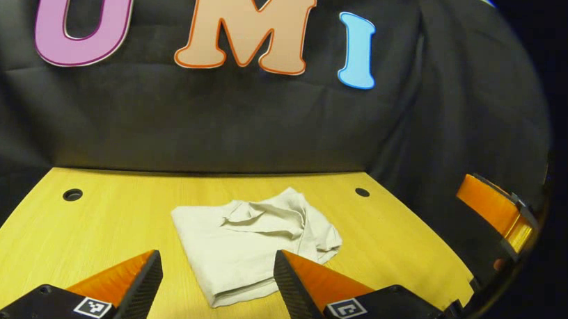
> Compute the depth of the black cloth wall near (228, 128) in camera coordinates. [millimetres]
~487 mm
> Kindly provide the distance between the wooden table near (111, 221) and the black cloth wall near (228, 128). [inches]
~13.6 in
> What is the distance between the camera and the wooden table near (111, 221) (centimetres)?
~32.0 cm
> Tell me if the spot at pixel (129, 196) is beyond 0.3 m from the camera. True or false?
true
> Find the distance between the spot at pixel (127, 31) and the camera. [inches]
~11.2 in
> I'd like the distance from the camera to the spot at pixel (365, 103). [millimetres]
~574 mm
